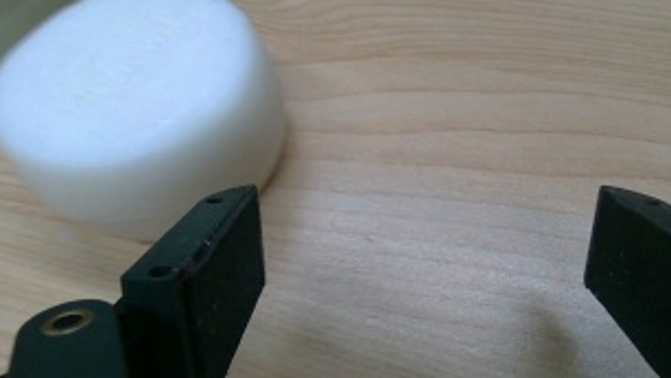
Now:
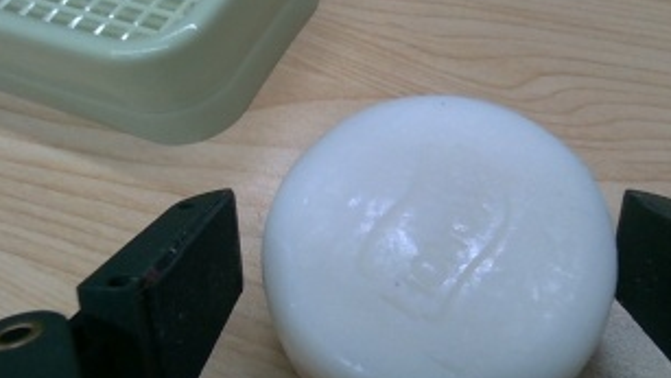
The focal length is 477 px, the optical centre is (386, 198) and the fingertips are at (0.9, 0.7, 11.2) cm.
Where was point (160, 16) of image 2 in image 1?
out of view
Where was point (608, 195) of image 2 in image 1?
[335, 70]
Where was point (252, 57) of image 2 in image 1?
out of view
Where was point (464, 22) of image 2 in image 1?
out of view
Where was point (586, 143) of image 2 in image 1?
[325, 36]
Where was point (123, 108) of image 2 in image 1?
out of view
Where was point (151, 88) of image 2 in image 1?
out of view
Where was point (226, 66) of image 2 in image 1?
out of view
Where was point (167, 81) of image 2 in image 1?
out of view
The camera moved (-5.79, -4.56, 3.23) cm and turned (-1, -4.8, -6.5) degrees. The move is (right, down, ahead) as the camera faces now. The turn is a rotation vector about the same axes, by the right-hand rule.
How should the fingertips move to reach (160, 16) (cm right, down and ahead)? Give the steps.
In image 1: out of view, so can't triangulate
Depth by eye ≈ 14.8 cm
Right of the camera = (x - centre x) × depth / focal length = (160 - 386) × 14.8 / 477 = -7.0 cm
Down from the camera = (y - centre y) × depth / focal length = (16 - 198) × 14.8 / 477 = -5.6 cm
From the fingertips = (right, down, depth) - fingertips = (-7.0, -5.6, 14.8) - (0.9, 0.7, 11.2) = (-7.9, -6.3, 3.6) cm
Would closing now pinch that exact spot? no
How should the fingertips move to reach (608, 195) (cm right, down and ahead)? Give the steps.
In image 1: (335, 70)
Lens distortion: small
Corrected for the turn = (335, 70) rotated by (1, 4.8, 6.5) degrees = (390, 59)
Disparity in x = 390 - 608 = -218 px
Pixels from centre = 390 - 386 = 4 px
Depth = (focal length × move right - pixels from centre × move ahead) / disparity = (477 × (-5.79) - 4 × 3.23) / (-218) = (-2761.83 - 12.92) / (-218) = -2774.75 / (-218) = 12.7 cm
Right of the camera = (x - centre x) × depth / focal length = (608 - 386) × 12.7 / 477 = 5.9 cm
Down from the camera = (y - centre y) × depth / focal length = (195 - 198) × 12.7 / 477 = -0.1 cm
From the fingertips = (right, down, depth) - fingertips = (5.9, -0.1, 12.7) - (0.9, 0.7, 11.2) = (5.0, -0.8, 1.5) cm
Would closing now pinch that exact spot? no
